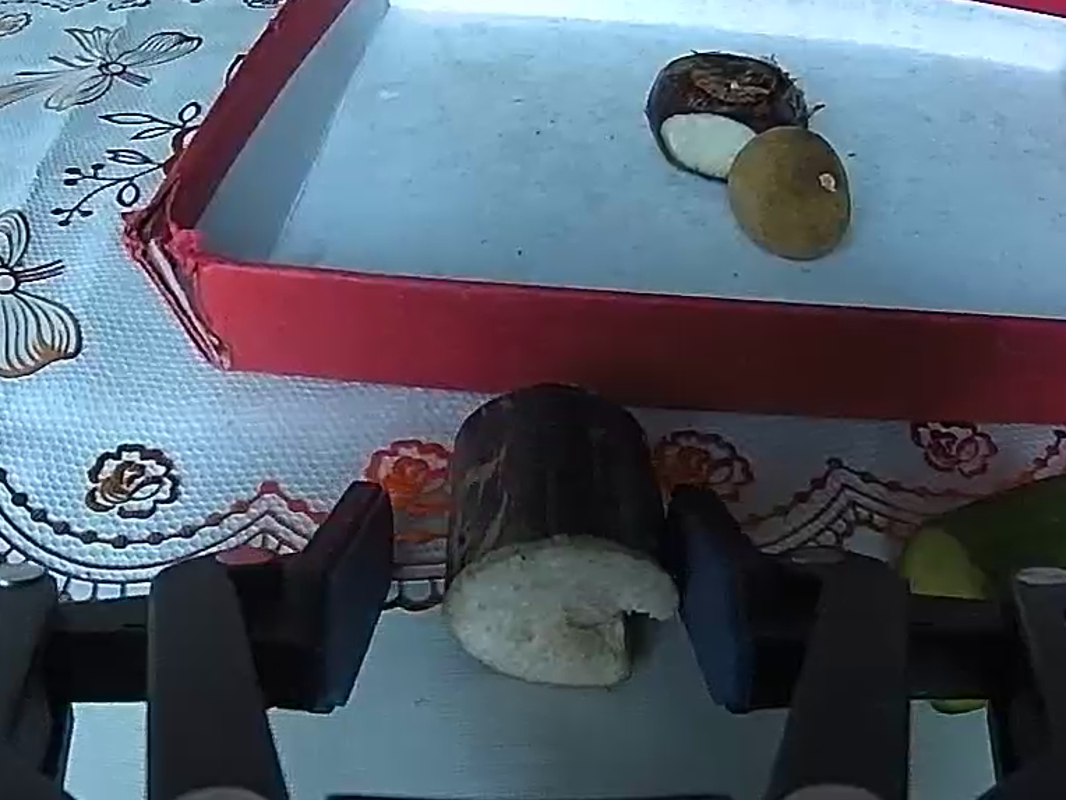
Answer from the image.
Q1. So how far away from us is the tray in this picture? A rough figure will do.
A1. 26 centimeters

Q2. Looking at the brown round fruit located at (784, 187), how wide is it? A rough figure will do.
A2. 3 centimeters

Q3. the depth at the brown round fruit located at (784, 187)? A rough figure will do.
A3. 23 centimeters

